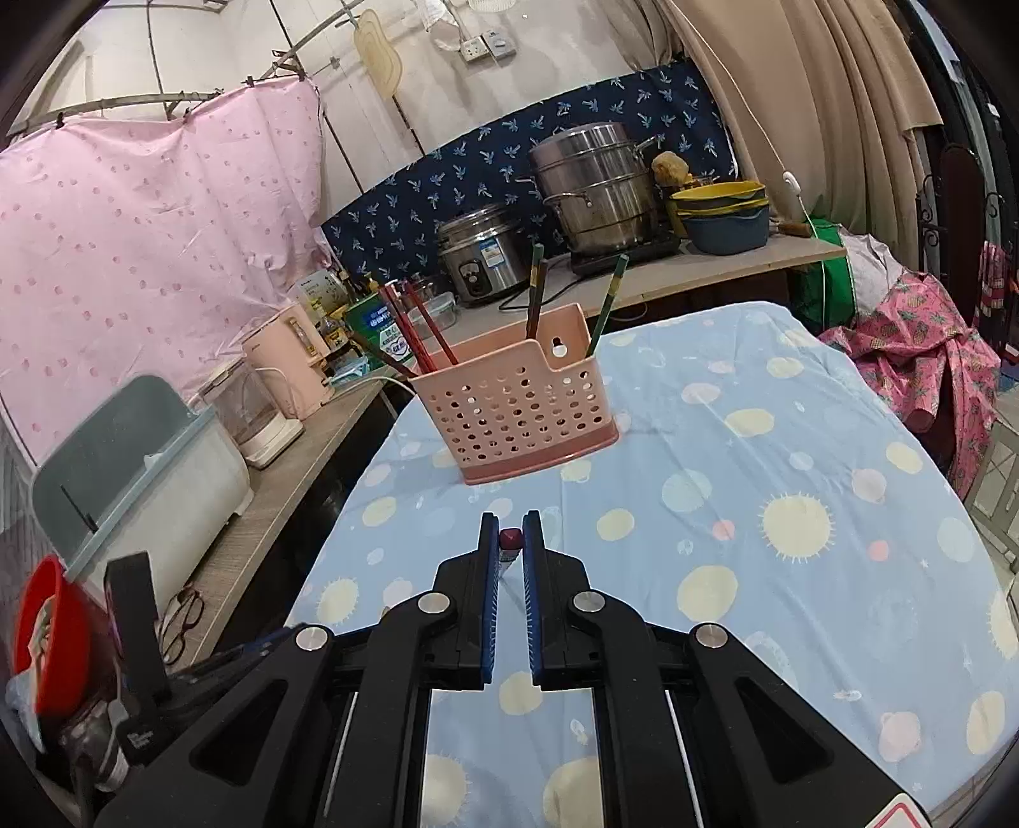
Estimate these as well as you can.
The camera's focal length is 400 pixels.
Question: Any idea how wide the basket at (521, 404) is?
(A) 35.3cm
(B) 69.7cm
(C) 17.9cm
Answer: (C) 17.9cm

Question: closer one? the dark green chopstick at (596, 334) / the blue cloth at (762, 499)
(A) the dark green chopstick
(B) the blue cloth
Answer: (B) the blue cloth

